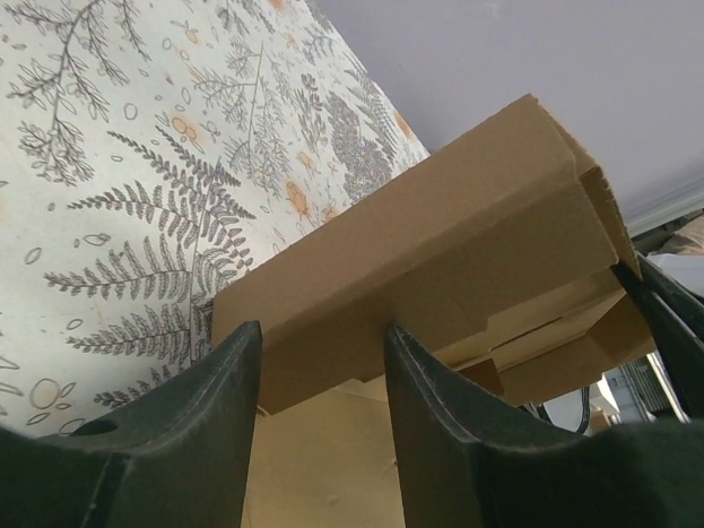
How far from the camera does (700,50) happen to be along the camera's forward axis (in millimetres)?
641

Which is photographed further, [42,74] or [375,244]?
[42,74]

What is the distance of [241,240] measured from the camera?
0.223 metres

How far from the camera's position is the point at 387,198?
0.516ft

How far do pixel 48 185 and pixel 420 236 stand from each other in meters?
0.118

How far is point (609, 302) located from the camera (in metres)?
0.247

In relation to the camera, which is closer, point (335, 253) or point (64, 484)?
point (64, 484)

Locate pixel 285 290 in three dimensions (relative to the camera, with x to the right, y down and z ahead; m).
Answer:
(-0.022, 0.009, 0.161)

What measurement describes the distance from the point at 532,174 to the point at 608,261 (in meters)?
0.037

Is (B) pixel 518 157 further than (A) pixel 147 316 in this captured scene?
No

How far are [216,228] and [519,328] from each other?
0.158 m

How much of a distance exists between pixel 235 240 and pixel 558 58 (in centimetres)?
59.2

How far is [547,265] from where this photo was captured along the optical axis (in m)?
0.138

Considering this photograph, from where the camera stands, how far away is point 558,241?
0.432ft

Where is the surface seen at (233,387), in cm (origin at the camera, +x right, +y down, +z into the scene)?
(-2.5, 2.6, 9.9)

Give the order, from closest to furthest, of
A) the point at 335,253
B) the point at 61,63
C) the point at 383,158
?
the point at 335,253 → the point at 61,63 → the point at 383,158

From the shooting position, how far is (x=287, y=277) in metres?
0.165

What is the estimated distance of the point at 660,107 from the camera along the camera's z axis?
0.698m

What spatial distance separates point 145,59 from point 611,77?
2.117ft

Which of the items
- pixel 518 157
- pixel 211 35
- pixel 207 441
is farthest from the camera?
pixel 211 35

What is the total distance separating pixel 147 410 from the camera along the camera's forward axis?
3.11 inches

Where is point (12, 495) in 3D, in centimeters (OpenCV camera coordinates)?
(-2.6, 1.8, 3.5)
